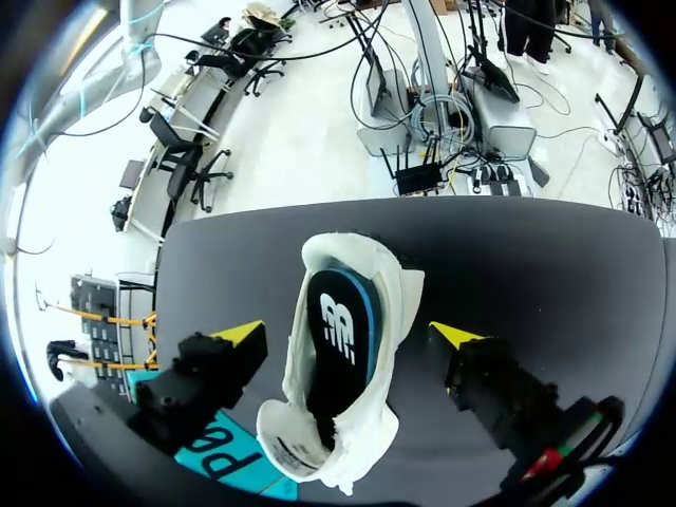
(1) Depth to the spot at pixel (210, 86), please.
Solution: around 2459 mm
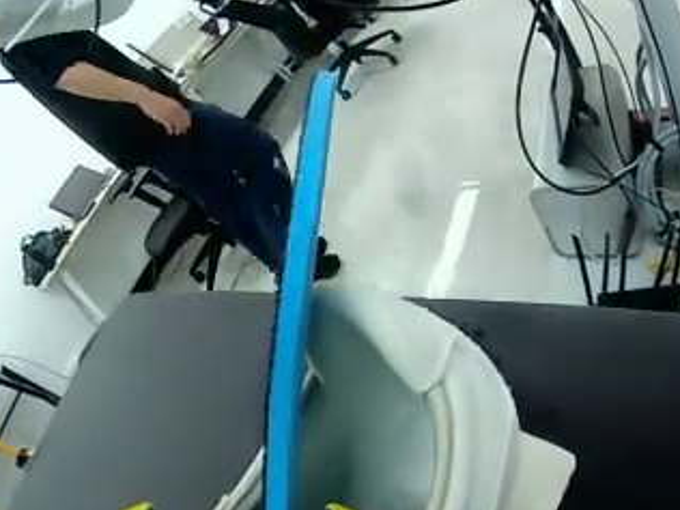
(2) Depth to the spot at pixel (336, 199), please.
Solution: around 2143 mm
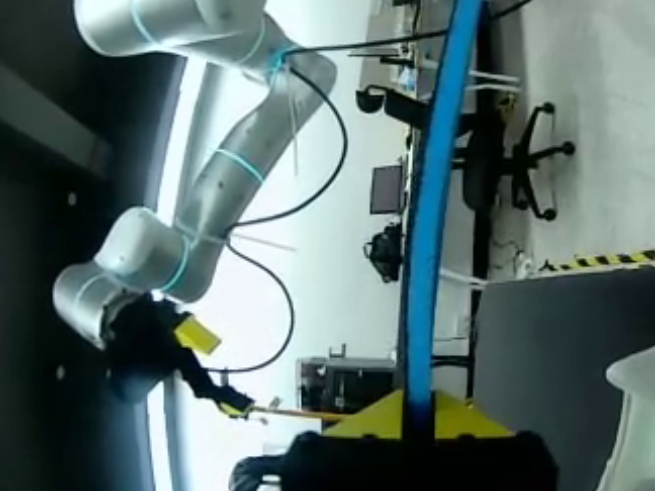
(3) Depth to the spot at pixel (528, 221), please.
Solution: around 2446 mm
